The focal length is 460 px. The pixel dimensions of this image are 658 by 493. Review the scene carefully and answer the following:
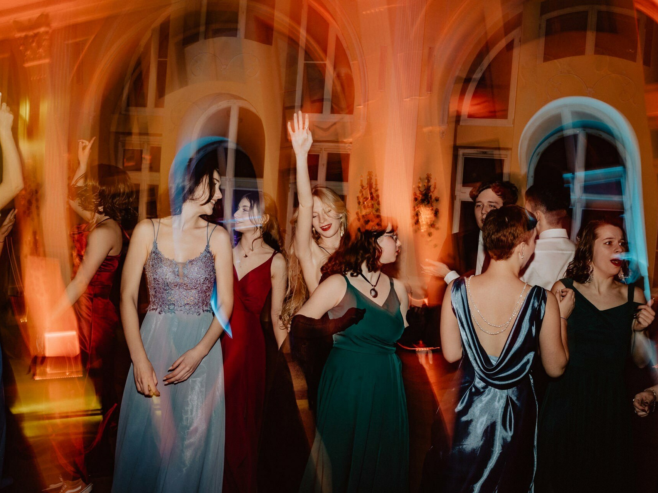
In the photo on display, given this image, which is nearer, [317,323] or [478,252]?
[317,323]

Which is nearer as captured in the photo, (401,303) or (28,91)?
(401,303)

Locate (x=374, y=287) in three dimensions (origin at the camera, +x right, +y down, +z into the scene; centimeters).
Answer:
(21, 19, 209)

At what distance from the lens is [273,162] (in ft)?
7.70

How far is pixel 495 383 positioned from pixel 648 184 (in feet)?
4.51

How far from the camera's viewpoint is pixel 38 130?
8.26 ft

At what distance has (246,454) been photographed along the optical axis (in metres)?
2.29

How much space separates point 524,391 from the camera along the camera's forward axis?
195 cm

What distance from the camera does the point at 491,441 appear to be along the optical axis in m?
1.95

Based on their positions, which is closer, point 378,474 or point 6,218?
point 378,474

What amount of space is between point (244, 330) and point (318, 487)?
800 millimetres

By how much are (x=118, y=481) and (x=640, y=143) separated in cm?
314

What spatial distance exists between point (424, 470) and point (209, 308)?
49.5 inches

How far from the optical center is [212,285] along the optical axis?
7.23 ft

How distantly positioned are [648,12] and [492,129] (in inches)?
40.1

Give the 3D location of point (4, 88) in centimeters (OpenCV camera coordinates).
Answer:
(-177, -86, 255)

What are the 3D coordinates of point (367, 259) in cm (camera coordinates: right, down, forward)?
(18, 6, 213)

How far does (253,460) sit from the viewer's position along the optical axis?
2295 millimetres

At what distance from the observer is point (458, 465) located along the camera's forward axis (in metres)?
2.00

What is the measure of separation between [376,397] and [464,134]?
1504 mm

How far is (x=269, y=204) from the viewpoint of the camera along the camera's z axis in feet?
7.67
